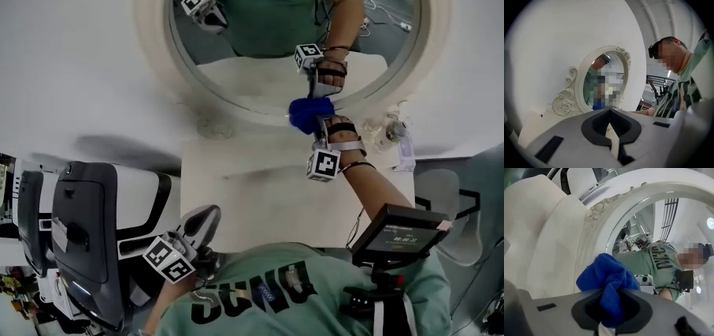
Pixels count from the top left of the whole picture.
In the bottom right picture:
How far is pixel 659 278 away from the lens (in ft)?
1.157

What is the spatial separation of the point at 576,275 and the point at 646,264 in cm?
48.4

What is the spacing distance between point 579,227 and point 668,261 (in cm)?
62.5

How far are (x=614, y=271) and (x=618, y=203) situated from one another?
0.587ft

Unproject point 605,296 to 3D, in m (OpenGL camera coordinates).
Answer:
(-0.006, -0.062, -0.077)

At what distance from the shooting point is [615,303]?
71 mm

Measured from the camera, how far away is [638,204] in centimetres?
16.6

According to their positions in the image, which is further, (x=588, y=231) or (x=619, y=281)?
(x=588, y=231)

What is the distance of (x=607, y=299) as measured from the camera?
74 mm

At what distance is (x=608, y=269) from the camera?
0.103 meters

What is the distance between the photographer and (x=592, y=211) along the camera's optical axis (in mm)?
220

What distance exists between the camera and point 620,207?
156 millimetres

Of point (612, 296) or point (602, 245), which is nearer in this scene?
point (612, 296)

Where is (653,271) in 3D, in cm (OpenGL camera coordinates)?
(33.6, -14.5, -39.6)

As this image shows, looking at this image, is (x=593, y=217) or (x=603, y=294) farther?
(x=593, y=217)

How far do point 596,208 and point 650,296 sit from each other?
0.935 feet

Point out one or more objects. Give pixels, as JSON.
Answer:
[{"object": "cloth", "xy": [608, 283]}]

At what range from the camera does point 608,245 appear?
0.166 meters
